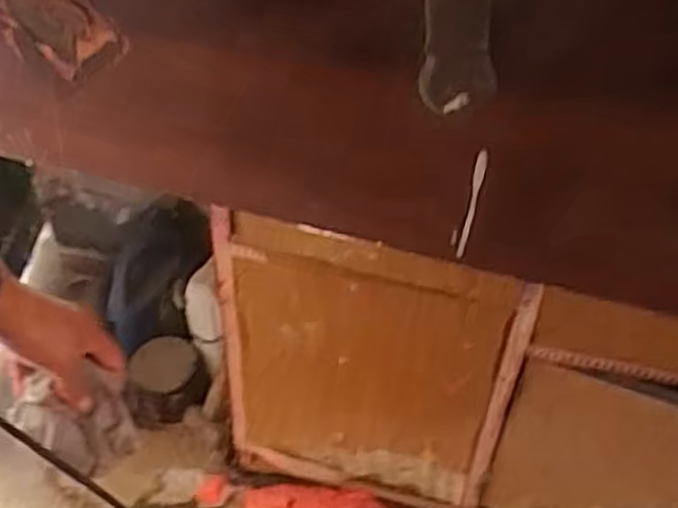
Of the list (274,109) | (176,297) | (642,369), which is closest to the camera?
(274,109)

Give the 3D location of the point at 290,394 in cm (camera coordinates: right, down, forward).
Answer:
(-7.2, 20.8, 119.7)

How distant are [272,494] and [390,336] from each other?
0.454 metres

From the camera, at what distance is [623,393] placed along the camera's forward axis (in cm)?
103.8

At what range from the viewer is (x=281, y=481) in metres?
1.361

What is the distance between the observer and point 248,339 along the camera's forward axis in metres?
1.144

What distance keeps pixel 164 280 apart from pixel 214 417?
0.263 m

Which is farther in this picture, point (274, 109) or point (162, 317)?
point (162, 317)

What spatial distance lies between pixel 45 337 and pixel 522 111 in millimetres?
387

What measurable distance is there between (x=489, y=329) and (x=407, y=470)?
1.104 feet

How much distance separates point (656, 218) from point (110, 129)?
18.95 inches

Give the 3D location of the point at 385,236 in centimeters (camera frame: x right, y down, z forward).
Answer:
(4.2, -1.5, 76.0)

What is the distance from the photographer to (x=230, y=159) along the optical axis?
74.3cm

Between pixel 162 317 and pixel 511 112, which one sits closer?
pixel 511 112

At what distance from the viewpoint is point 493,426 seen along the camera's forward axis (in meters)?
1.140

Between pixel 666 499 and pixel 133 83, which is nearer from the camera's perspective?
pixel 133 83

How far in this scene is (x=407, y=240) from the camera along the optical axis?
755mm

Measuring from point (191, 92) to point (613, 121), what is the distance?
1.115 ft

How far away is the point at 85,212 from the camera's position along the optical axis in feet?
5.479

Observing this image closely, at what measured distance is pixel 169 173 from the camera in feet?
2.522

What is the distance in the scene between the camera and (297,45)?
25.14 inches

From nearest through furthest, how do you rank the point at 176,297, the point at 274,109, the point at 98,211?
the point at 274,109
the point at 176,297
the point at 98,211

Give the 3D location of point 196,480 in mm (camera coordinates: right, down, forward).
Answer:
(-247, 393, 1385)
